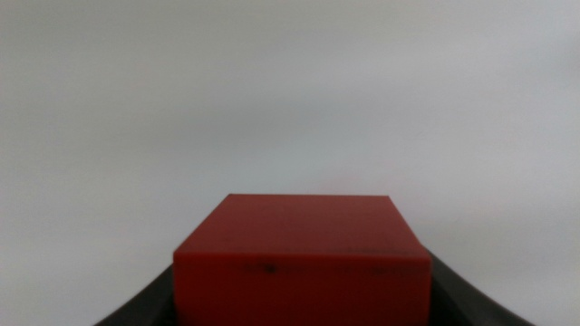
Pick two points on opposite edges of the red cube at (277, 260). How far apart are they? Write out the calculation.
Actual span ~ 5.5 cm
Edges: (174, 260), (430, 260)
Span in the image = 430 - 174 = 256 px
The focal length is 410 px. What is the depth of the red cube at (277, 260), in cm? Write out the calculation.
Depth = focal length * actual span / span in the image = 410 * 5.5 / 256 = 8.8 cm
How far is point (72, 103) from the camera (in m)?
0.27
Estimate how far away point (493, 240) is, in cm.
23.5
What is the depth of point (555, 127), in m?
0.23
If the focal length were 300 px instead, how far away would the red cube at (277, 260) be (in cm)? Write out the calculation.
Depth = focal length * actual span / span in the image = 300 * 5.5 / 256 = 6.4 cm
